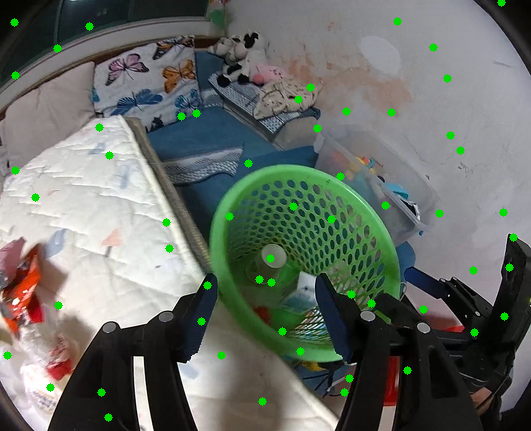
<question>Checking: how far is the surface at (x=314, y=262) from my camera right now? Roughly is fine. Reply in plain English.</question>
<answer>Looking through the camera, the surface at (x=314, y=262) is about 43 cm away.</answer>
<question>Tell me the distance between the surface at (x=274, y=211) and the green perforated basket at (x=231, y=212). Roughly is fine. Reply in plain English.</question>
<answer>The estimated distance from the green perforated basket at (x=231, y=212) to the surface at (x=274, y=211) is 14 cm.</answer>
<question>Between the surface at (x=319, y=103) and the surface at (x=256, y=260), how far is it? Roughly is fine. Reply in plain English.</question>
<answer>In the real scene, the surface at (x=256, y=260) and the surface at (x=319, y=103) are separated by 82 cm, point to point.</answer>
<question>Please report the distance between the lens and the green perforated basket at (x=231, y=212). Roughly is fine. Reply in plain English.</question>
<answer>The estimated depth of the green perforated basket at (x=231, y=212) from the camera is 23 cm.</answer>
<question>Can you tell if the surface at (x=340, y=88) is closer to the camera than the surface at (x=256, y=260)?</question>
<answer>nope</answer>
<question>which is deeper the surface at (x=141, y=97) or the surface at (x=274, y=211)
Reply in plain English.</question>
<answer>When the surface at (x=141, y=97) and the surface at (x=274, y=211) are compared by camera distance, the farther is the surface at (x=141, y=97).</answer>
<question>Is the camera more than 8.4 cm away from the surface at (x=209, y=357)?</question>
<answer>yep</answer>
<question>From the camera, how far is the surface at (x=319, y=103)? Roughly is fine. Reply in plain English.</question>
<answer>The surface at (x=319, y=103) lies at roughly 83 cm from the camera.</answer>
